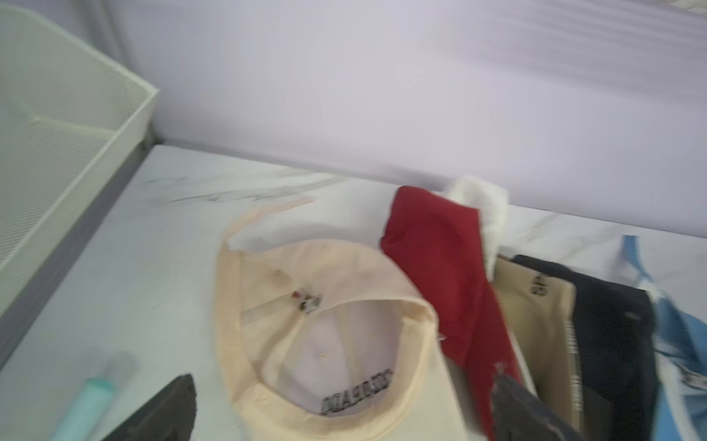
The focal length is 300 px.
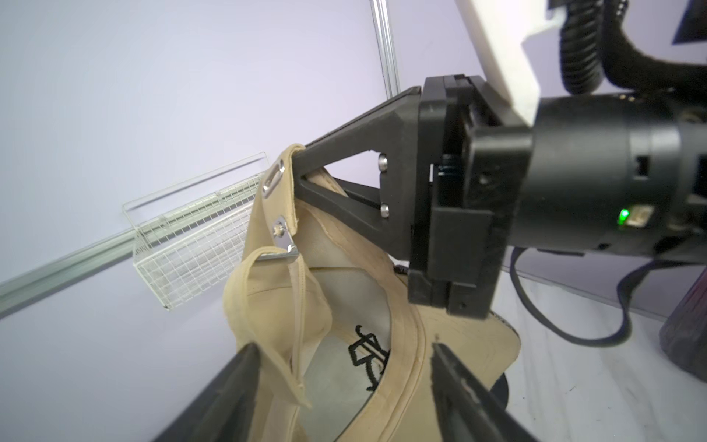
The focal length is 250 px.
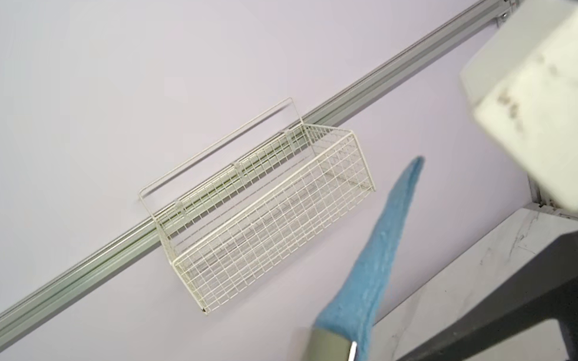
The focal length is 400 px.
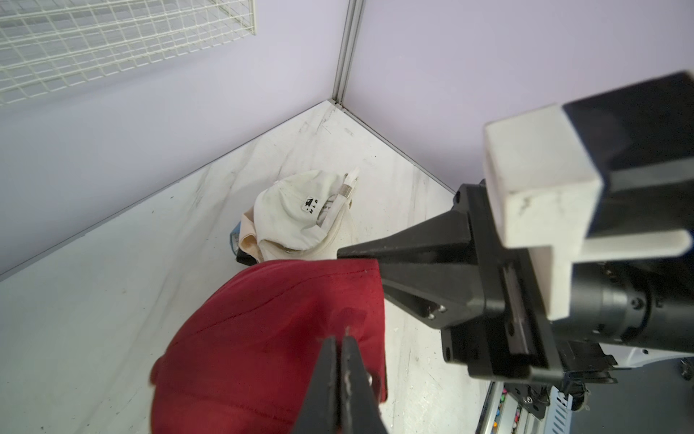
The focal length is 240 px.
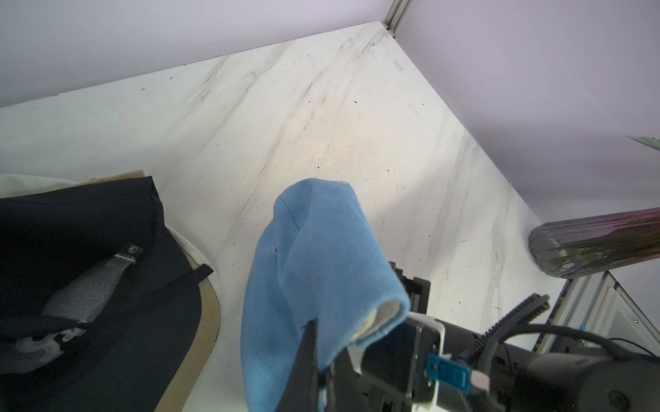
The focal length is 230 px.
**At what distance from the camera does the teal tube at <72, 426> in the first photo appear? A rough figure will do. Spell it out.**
twenty-two centimetres

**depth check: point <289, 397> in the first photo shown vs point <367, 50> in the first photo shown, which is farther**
point <367, 50> in the first photo shown

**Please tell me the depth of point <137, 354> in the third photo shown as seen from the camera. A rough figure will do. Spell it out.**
fifty-nine centimetres

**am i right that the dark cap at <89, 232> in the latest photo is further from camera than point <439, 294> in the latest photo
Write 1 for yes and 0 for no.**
0

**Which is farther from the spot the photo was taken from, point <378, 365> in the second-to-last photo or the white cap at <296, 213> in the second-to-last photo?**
the white cap at <296, 213> in the second-to-last photo

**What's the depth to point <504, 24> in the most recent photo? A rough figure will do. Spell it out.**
forty-eight centimetres

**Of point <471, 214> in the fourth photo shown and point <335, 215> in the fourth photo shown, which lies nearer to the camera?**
point <471, 214> in the fourth photo shown

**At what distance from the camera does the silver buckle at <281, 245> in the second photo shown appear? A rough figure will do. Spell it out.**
twelve centimetres

